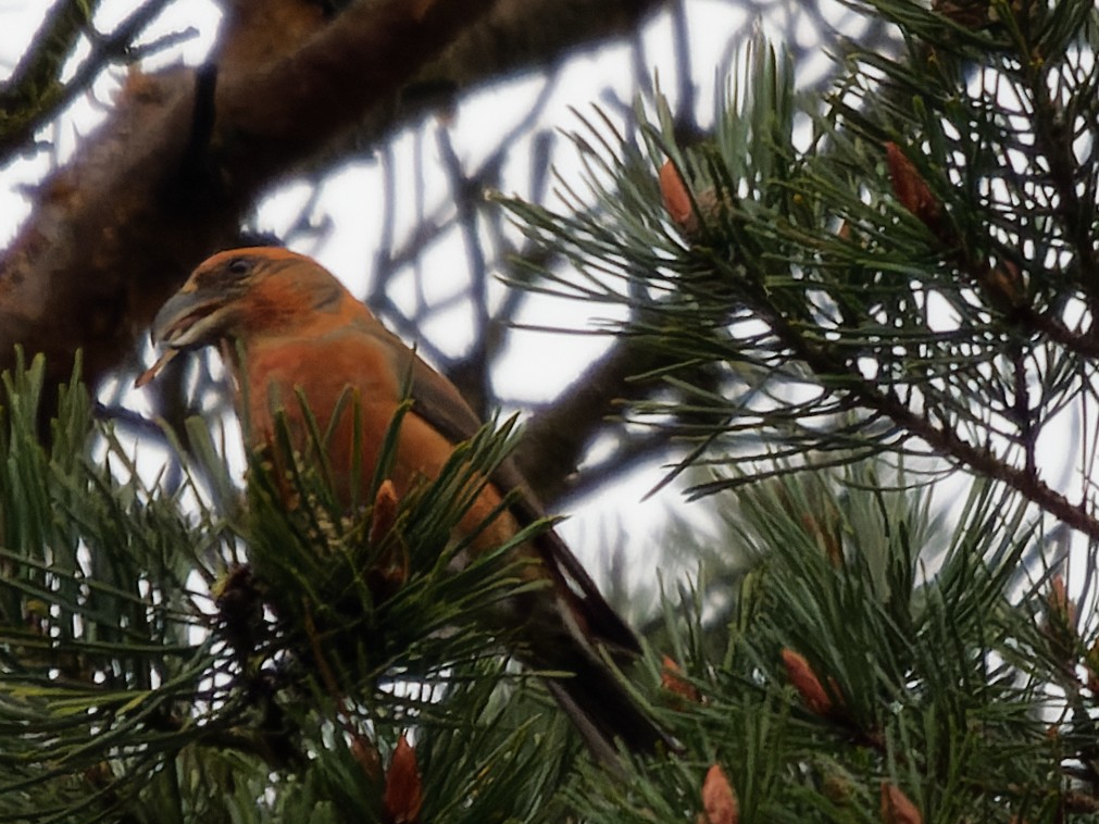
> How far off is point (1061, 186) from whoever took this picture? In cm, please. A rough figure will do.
41 cm
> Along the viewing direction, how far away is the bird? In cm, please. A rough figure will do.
59 cm
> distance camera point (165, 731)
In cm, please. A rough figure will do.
41 cm
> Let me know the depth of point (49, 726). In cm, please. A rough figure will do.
40 cm
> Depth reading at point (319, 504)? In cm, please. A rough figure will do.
40 cm
